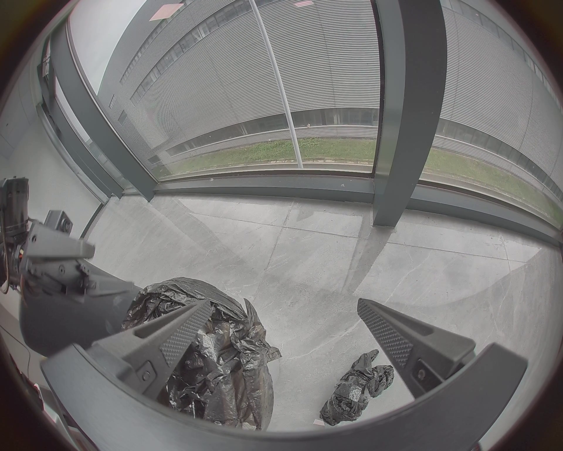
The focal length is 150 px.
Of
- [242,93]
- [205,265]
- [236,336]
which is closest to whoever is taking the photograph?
[236,336]

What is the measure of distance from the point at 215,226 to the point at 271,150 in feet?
1.119

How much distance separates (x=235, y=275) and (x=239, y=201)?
0.945 feet

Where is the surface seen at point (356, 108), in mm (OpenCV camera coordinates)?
(181, -282, 283)

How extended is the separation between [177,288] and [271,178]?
0.465 m

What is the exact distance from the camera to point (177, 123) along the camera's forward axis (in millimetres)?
457

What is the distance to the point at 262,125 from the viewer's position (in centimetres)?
41.0

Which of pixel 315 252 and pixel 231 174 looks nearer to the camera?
pixel 315 252

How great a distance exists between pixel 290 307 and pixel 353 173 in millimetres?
407

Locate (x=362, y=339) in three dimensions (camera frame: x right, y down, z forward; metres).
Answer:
(0.165, 0.226, 0.238)

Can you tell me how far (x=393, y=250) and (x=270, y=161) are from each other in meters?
0.482

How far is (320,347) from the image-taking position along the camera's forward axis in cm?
25.6

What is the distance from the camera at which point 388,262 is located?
29.9 cm

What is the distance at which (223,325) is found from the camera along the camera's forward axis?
0.135 m

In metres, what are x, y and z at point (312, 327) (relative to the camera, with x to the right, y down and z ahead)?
(0.068, 0.213, 0.283)

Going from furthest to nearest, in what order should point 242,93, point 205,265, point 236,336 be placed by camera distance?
1. point 205,265
2. point 242,93
3. point 236,336

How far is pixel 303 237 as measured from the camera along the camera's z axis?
1.338 feet

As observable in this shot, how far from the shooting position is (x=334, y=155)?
0.427 m

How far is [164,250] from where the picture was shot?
55.1 cm

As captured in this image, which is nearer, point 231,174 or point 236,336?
point 236,336

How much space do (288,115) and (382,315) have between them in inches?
18.10

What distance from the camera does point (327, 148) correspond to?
414 mm

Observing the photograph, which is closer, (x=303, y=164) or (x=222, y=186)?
(x=303, y=164)
